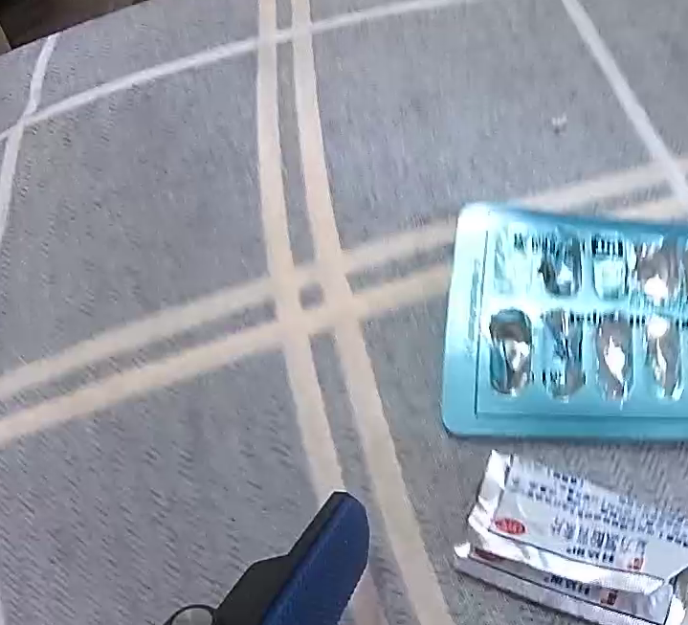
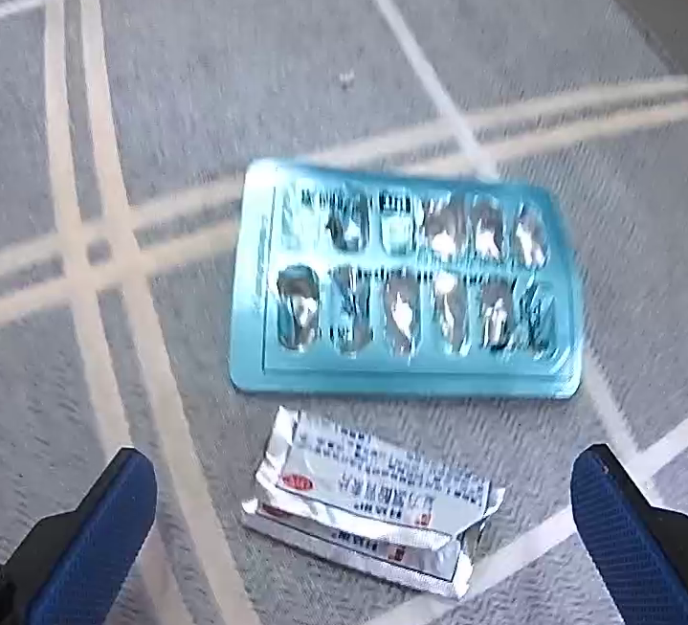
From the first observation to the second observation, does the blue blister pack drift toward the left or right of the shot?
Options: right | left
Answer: left
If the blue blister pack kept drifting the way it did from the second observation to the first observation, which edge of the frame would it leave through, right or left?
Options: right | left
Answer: right
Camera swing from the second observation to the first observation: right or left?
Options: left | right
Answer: left
